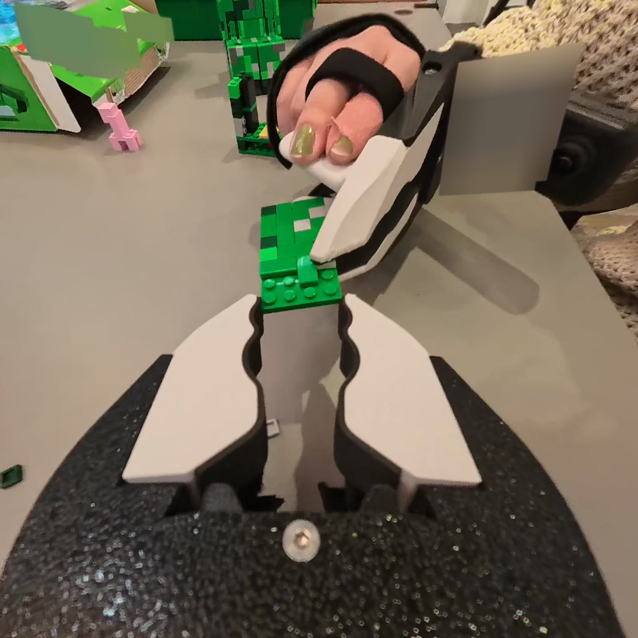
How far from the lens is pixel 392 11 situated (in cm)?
60.5

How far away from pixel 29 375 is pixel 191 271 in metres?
0.113

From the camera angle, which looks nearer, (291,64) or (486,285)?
(291,64)

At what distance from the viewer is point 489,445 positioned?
7.1cm

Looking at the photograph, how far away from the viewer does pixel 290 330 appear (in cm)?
19.5

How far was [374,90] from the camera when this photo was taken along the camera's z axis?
5.31 inches

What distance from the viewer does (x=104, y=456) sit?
62mm

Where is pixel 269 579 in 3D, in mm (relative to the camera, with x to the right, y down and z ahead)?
(-7, 38, 45)

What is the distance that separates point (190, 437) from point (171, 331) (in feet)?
0.463

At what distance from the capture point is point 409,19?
0.580 metres

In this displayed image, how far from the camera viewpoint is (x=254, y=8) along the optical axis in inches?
14.00

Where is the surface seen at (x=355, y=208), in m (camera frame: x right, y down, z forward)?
(0.013, -0.043, 0.125)

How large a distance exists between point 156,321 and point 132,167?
20.1cm

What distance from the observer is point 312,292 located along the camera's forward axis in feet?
0.402

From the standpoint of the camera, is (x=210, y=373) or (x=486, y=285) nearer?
(x=210, y=373)

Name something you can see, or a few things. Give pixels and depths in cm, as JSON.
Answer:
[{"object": "small green tile", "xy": [306, 271], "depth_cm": 12.8}, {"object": "flat green Lego plate assembly", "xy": [288, 246], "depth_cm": 13.9}, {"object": "grey table", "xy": [85, 271], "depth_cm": 21.8}]

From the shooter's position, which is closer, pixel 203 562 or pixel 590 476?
pixel 203 562

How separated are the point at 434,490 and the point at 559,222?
27.9 cm
